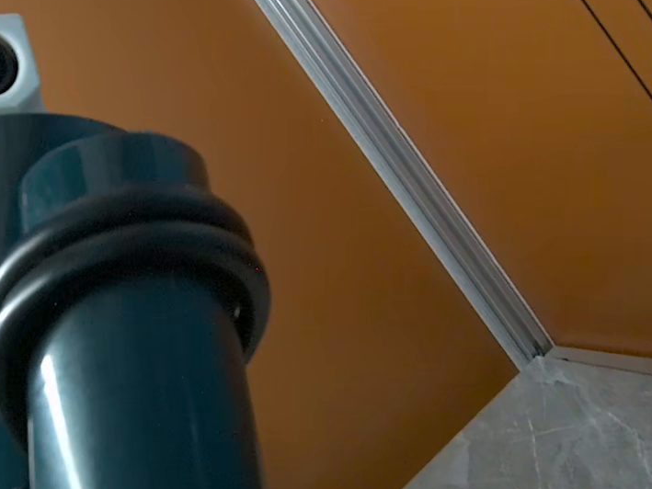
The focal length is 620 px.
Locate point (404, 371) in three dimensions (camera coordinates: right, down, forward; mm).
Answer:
(89, 152, 855)

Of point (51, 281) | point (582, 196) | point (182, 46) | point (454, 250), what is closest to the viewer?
point (51, 281)

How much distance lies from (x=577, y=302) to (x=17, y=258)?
2.585ft

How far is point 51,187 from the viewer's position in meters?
0.09

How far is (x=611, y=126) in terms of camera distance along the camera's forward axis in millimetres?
595

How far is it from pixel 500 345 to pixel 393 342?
151 mm

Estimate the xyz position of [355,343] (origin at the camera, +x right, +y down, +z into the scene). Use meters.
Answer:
(0.027, 0.117, 0.834)

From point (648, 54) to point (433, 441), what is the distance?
1.686ft

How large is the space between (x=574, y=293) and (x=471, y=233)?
0.14m

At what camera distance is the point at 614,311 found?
2.469ft

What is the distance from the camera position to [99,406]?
7.3 cm

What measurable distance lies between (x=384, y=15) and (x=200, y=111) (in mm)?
246

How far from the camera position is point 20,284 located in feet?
0.25

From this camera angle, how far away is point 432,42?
0.69 meters

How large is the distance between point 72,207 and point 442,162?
2.494ft

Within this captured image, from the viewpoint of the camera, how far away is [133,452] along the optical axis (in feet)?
0.23

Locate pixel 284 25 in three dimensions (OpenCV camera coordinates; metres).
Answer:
(-0.061, -0.269, 0.805)

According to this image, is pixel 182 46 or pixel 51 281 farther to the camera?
pixel 182 46

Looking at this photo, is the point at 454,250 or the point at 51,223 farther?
the point at 454,250

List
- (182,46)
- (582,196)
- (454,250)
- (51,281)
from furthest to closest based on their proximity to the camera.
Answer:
(454,250), (182,46), (582,196), (51,281)

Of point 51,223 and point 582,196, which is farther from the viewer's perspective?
point 582,196

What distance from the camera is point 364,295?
84.2cm

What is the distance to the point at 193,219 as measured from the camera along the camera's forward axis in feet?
0.27
